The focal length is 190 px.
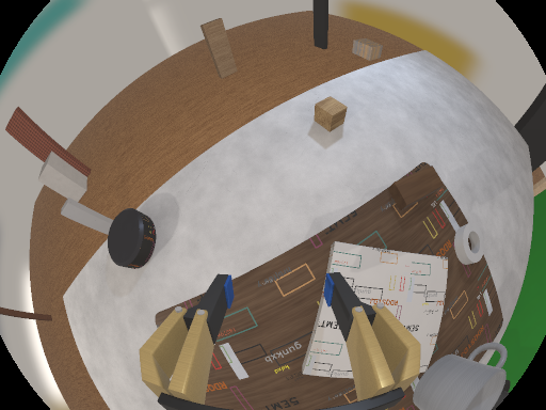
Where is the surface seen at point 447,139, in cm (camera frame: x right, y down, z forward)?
(33.5, -12.6, 23.4)

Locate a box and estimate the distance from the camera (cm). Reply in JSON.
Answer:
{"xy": [387, 284], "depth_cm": 15.4}

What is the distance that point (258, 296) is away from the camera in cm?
18.8

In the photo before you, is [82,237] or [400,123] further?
[82,237]

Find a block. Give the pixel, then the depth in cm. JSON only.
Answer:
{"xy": [415, 187], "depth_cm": 19.0}

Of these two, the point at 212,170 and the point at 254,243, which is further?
the point at 212,170

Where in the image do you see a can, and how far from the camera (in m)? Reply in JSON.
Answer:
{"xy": [131, 238], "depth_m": 0.195}

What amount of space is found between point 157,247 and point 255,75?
2.039 metres

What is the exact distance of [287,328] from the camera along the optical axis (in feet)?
0.560

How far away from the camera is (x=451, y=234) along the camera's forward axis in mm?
177

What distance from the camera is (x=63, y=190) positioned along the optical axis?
1.161 m

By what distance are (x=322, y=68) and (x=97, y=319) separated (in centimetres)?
235.3

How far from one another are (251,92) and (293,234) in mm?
1731

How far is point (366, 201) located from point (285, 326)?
0.174 metres

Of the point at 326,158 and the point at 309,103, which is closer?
the point at 326,158

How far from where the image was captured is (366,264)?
0.545 ft

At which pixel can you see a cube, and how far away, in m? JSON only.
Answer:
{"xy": [330, 113], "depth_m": 0.231}

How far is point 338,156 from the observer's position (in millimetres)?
242

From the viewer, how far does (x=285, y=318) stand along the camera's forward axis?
17.5 cm

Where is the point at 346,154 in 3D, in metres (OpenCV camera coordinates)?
(0.102, -0.071, 0.242)

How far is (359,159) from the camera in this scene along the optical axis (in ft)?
0.777
